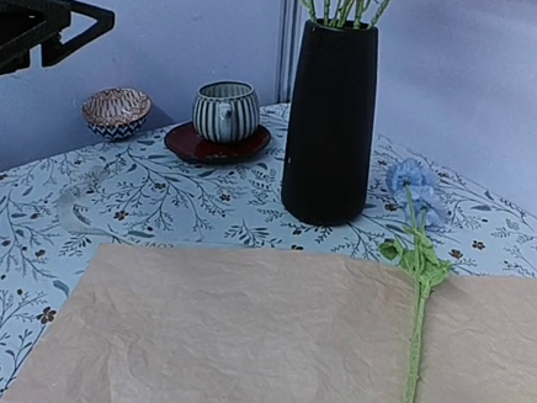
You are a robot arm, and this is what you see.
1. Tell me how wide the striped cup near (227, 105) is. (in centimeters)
9.4 cm
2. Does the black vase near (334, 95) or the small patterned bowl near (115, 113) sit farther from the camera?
the small patterned bowl
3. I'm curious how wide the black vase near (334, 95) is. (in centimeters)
8.4 cm
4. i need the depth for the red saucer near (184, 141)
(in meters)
0.589 m
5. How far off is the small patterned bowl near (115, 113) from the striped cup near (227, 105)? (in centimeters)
21.2 cm
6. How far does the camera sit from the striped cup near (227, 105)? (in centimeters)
54.6 cm
